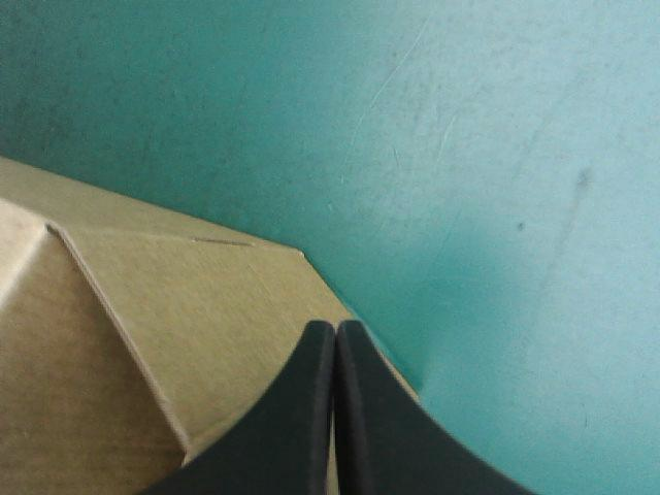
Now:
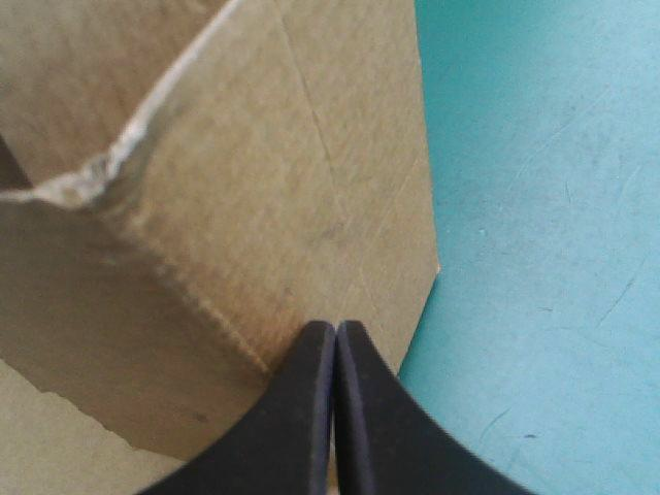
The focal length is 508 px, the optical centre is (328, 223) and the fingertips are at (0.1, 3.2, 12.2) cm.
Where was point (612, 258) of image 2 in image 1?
[434, 215]
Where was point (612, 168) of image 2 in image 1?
[431, 122]
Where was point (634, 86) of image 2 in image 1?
[450, 16]
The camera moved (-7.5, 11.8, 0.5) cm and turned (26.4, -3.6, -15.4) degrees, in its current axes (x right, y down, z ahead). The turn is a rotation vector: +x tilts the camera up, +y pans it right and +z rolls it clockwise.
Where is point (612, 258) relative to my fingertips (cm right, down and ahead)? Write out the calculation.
In image 1: (434, 215)
Lens distortion: small
Corrected for the turn = (434, 215) rotated by (-26.4, 3.6, 15.4) degrees = (447, 504)
Shift in y = 504 - 258 = 246 px
Pixels from centre = 504 - 223 = 281 px
Depth = (focal length · move down - pixels from centre · move ahead) / shift = (508 · 11.8 - 281 · 0.5) / 246 = (5994.4 - 140.5) / 246 = 5853.9 / 246 = 23.8 cm
Right of the camera ≈ 13.1 cm
Down from the camera ≈ 1.6 cm
From the fingertips = (right, down, depth) - fingertips = (13.1, 1.6, 23.8) - (0.1, 3.2, 12.2) = (13.0, -1.6, 11.6) cm
Would closing now pinch that exact spot? no
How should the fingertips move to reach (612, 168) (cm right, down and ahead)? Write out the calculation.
In image 1: (431, 122)
Lens distortion: small
Corrected for the turn = (431, 122) rotated by (-26.4, 3.6, 15.4) degrees = (460, 396)
Shift in y = 396 - 168 = 228 px
Pixels from centre = 396 - 223 = 173 px
Depth = (focal length · move down - pixels from centre · move ahead) / shift = (508 · 11.8 - 173 · 0.5) / 228 = (5994.4 - 86.5) / 228 = 5907.9 / 228 = 25.9 cm
Right of the camera ≈ 14.3 cm
Down from the camera ≈ -2.8 cm
From the fingertips = (right, down, depth) - fingertips = (14.3, -2.8, 25.9) - (0.1, 3.2, 12.2) = (14.2, -6.0, 13.7) cm
Would closing now pinch that exact spot? no
